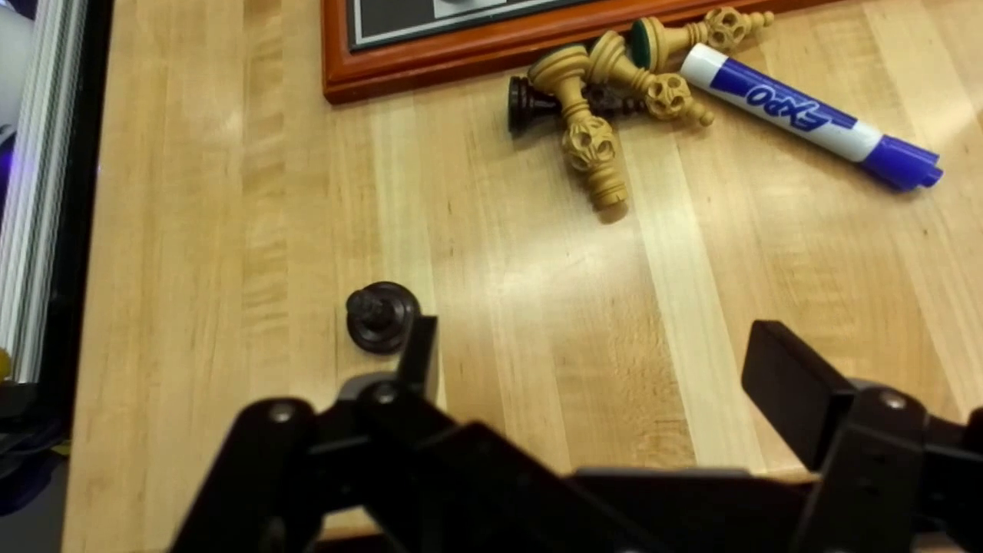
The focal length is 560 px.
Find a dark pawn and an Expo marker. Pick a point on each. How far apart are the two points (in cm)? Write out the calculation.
Dark pawn: at (381, 316), depth: about 26.2 cm
Expo marker: at (791, 108), depth: about 25.9 cm
Offset across the image: about 21.2 cm
Depth offset = 26.2 - 25.9 = 0.3 cm
Distance = sqrt(offset across the image^2 + depth offset^2) = sqrt(21.2^2 + 0.3^2) = 21.2 cm
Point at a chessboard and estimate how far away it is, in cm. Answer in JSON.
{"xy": [431, 62], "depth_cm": 30.3}
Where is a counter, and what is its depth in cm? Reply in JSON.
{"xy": [192, 268], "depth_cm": 31.2}
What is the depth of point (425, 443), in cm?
9.2
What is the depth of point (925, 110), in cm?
26.6
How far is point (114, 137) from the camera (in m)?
0.350
